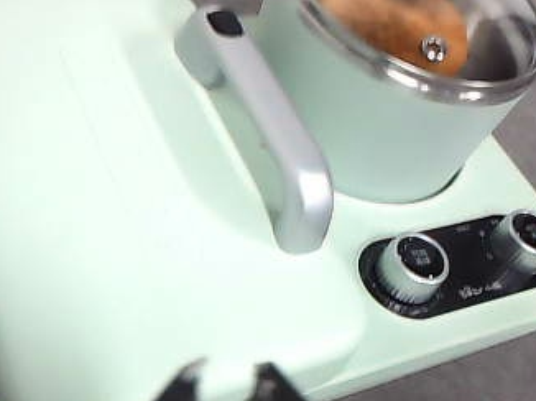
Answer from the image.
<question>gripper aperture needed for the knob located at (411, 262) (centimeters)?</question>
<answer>That'd be about 3.2 centimeters.</answer>
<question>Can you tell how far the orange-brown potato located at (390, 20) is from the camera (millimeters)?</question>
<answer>The orange-brown potato located at (390, 20) sits about 401 millimeters away.</answer>
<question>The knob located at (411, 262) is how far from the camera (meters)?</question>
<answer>0.387 meters, roughly.</answer>
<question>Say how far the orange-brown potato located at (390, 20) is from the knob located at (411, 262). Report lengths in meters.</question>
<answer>0.130 meters</answer>
